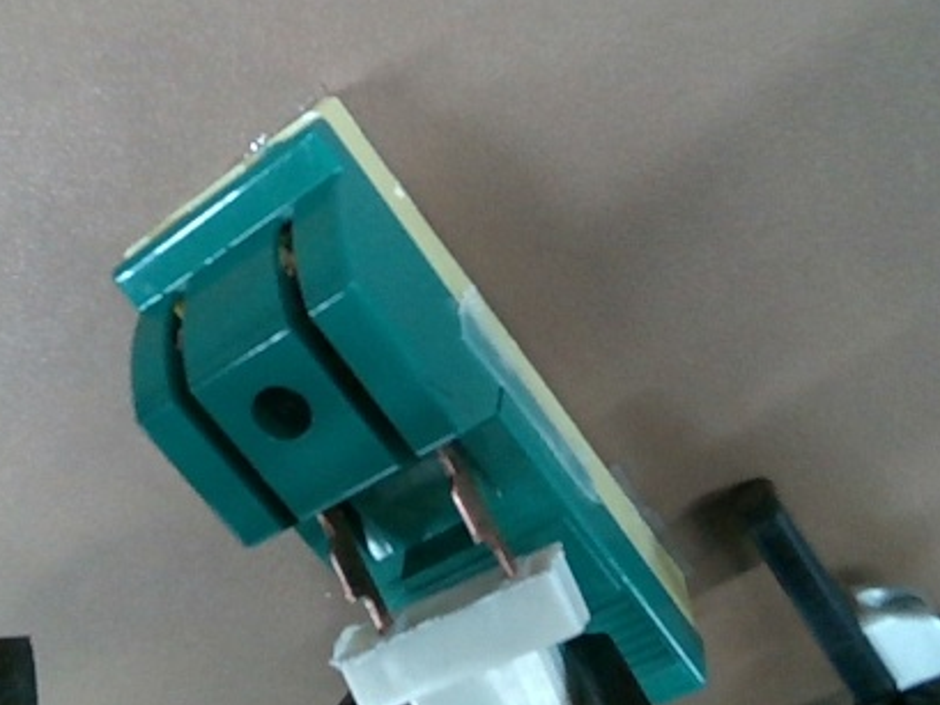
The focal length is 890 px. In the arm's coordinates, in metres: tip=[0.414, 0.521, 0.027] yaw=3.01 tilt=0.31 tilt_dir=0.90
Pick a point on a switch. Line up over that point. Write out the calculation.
Switch: at (309, 368)
Spot straight below the gripper: (325, 560)
Offset right in the picture ~ 0.009 m
Offset up in the picture ~ 0.069 m
Picture right, in the arm's axes = (cos(yaw), sin(yaw)) = (cos(3.01), sin(3.01)) = (-0.991, 0.131)
Picture up, in the arm's axes = (-sin(yaw), cos(yaw)) = (-0.131, -0.991)
Move = offset right * picture right + offset up * picture up = 0.009 * (-0.991, 0.131) + 0.069 * (-0.131, -0.991) = (-0.018, -0.067) m
Target = tip + move = (0.414, 0.521) + (-0.018, -0.067) = (0.396, 0.454) m
Length of the move = sqrt((-0.018)**2 + (-0.067)**2) = 0.069 m
Lined up to begin with (within 0.02 m)? 0.069 >= 0.02, so no
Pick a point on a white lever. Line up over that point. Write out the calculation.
White lever: at (467, 653)
Spot straight below the gripper: (325, 560)
Offset right in the picture ~ 0.031 m
Offset up in the picture ~ 0.019 m (measured parallel to the ground, though from here the point appears below the landing spot)
Picture right, in the arm's axes = (cos(yaw), sin(yaw)) = (cos(3.01), sin(3.01)) = (-0.991, 0.131)
Picture up, in the arm's axes = (-sin(yaw), cos(yaw)) = (-0.131, -0.991)
Move = offset right * picture right + offset up * picture up = 0.031 * (-0.991, 0.131) + 0.019 * (-0.131, -0.991) = (-0.033, -0.015) m
Target = tip + move = (0.414, 0.521) + (-0.033, -0.015) = (0.381, 0.506) m
Length of the move = sqrt((-0.033)**2 + (-0.015)**2) = 0.036 m
Lined up to begin with (within 0.02 m)? 0.036 >= 0.02, so no
